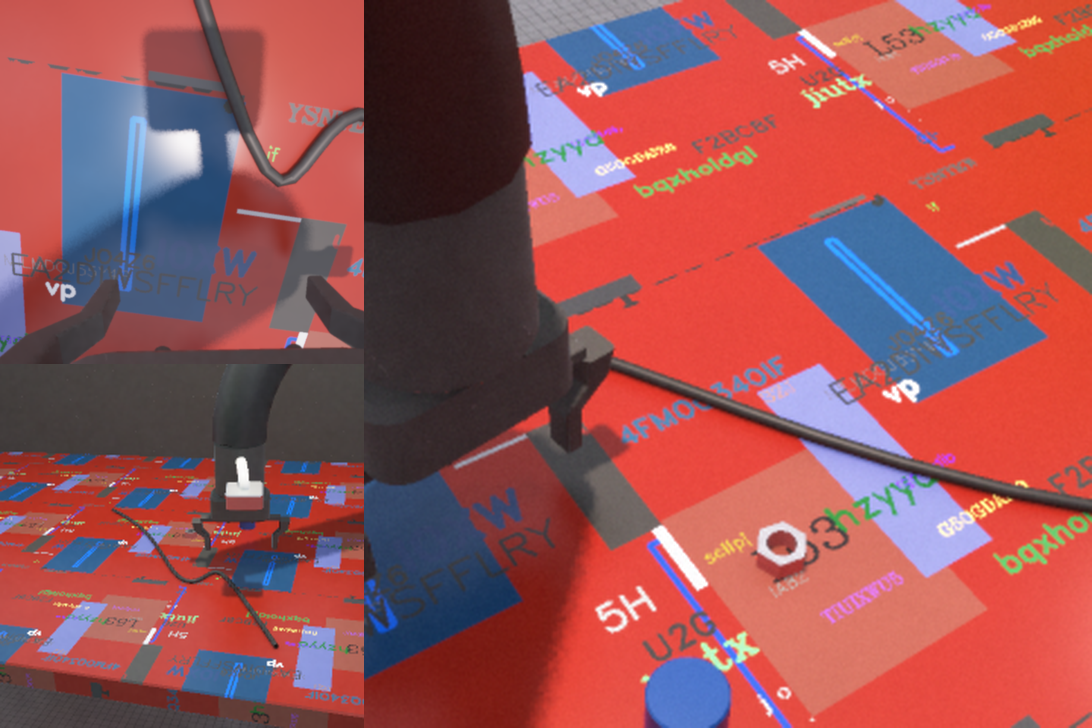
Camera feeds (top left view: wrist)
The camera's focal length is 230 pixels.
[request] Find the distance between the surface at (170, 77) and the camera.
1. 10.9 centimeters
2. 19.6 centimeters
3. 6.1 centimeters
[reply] 1
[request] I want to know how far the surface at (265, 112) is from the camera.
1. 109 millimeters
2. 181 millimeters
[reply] 1
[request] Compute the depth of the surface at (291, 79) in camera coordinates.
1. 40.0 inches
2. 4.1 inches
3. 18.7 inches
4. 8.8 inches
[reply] 2
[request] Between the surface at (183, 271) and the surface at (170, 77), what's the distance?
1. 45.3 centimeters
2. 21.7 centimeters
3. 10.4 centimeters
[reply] 3
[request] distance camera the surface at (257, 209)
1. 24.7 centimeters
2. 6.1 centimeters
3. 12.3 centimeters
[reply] 3
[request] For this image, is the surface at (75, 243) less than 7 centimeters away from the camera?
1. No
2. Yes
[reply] 1
